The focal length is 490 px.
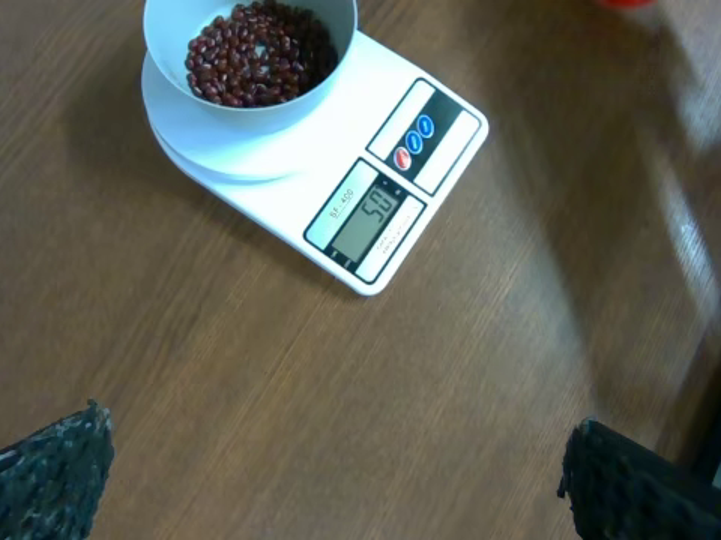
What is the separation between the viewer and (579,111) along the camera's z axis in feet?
1.197

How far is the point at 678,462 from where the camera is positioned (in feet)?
1.030

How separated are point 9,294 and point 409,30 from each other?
1.122 feet

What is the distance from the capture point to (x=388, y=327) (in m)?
0.323

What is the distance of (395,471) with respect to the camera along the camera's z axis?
0.997ft

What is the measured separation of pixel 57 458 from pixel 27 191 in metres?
0.328

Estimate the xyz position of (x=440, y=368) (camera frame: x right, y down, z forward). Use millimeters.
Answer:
(52, 64, 319)

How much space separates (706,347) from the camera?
0.331 meters

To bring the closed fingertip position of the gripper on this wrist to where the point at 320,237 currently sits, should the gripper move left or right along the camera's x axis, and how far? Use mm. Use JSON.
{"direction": "left", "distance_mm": 22}

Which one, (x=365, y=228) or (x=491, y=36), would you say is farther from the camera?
(x=491, y=36)

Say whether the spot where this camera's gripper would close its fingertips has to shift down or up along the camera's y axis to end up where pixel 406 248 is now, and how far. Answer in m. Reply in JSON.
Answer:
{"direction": "up", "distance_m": 0.048}

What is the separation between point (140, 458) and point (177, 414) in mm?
34

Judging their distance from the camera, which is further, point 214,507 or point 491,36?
point 491,36

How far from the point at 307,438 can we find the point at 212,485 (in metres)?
0.064

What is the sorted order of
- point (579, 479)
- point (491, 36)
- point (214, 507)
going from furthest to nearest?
point (491, 36)
point (214, 507)
point (579, 479)

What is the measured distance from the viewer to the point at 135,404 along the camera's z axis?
0.305m

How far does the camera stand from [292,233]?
311 millimetres

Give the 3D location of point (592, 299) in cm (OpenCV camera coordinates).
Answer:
(15.7, 2.0, 33.4)

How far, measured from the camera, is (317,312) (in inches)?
12.72

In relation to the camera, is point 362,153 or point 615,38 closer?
point 362,153

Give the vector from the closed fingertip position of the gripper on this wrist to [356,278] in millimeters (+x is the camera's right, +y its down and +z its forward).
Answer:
(1, -29, 217)

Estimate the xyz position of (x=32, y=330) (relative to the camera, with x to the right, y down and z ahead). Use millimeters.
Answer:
(-216, 40, 312)

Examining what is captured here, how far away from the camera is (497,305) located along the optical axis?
33.0cm

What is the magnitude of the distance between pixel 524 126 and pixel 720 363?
0.208 m

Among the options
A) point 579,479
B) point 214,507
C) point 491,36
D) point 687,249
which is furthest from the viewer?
point 491,36

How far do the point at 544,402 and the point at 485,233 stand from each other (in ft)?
0.388

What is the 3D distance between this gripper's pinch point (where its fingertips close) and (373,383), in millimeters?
224
